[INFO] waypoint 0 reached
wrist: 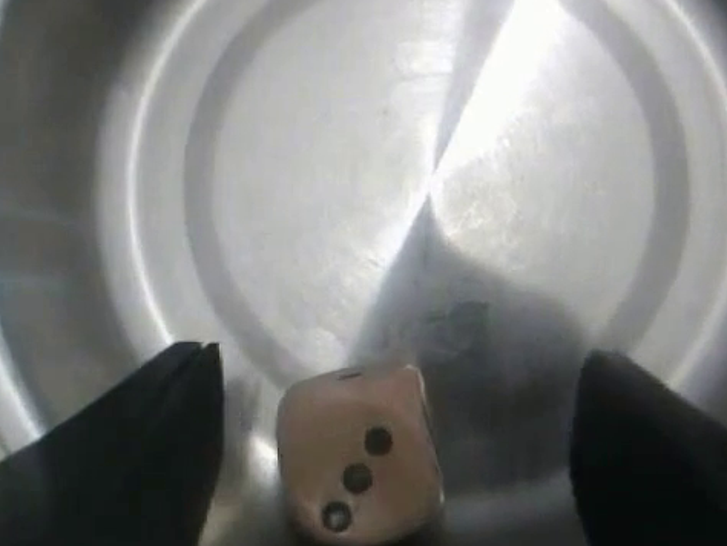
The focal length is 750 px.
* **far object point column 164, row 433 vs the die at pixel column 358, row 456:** The die at pixel column 358, row 456.
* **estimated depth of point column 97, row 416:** 9.2 cm.
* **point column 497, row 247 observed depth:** 17.2 cm.
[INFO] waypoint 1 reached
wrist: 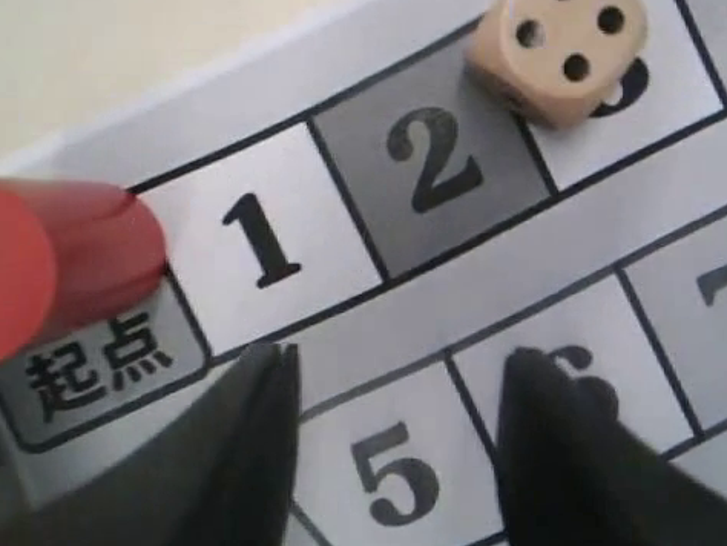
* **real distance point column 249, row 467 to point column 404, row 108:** 10.9 cm.
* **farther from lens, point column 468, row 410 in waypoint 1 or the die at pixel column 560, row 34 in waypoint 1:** Point column 468, row 410 in waypoint 1.
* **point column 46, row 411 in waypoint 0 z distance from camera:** 13.6 cm.
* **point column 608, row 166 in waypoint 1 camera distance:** 17.4 cm.
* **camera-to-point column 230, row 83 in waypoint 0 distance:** 17.9 cm.
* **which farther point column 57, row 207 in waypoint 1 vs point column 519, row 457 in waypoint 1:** Point column 57, row 207 in waypoint 1.
